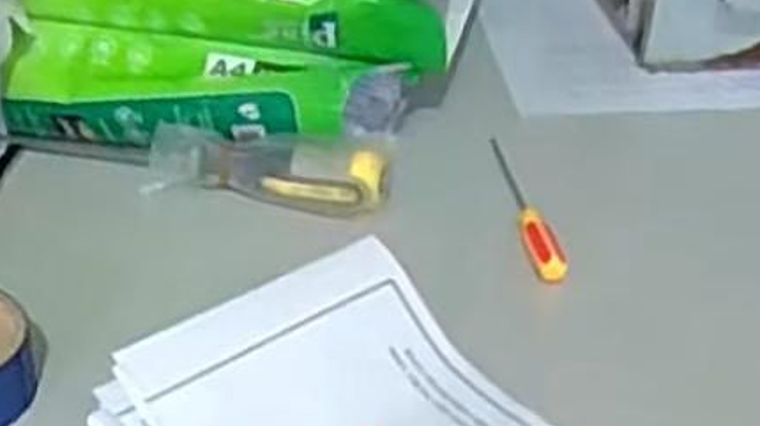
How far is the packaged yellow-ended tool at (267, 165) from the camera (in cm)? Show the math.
Edge pixels: (148, 162), (388, 181)
Actual size across the line of sight ≈ 13.6 cm
Size in pixels = √((388 - 148)² + (181 - 162)²) = 241 px
Focal length ≈ 1250 px
Depth = focal length × actual size / size in pixels = 1250 × 13.6 / 241 = 70.5 cm
